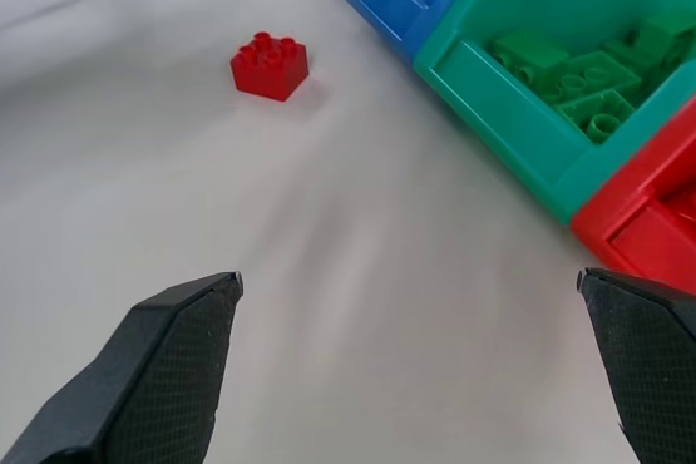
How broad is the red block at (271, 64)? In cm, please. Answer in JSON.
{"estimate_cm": 4.1}

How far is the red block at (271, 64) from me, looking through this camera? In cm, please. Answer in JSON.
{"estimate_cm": 25.9}

